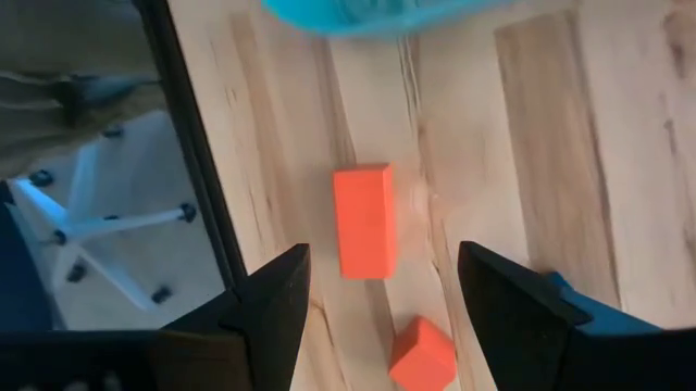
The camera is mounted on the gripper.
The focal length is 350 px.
To drag a selection box from the center of the red cube at pixel <422, 353> to the center of the red bar in top-origin pixel coordinates, would the y displacement be negative or positive? -> negative
Taking image rows numbered from the top, is the row of the red cube at pixel <422, 353> minus the row of the red bar positive or negative? -> positive
